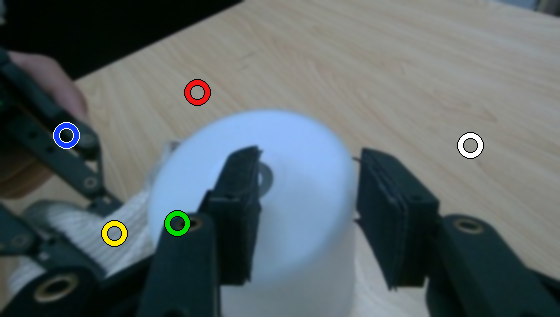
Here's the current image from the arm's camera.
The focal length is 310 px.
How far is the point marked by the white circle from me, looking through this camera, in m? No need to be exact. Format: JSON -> {"result_m": 0.26}
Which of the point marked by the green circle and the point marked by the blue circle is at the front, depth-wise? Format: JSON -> {"result": "point marked by the green circle"}
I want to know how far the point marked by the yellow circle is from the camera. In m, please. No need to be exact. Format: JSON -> {"result_m": 0.13}
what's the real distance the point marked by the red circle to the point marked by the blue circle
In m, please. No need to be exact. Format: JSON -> {"result_m": 0.23}
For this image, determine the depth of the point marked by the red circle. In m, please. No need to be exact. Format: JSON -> {"result_m": 0.37}
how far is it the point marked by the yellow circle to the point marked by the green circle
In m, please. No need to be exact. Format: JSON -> {"result_m": 0.09}
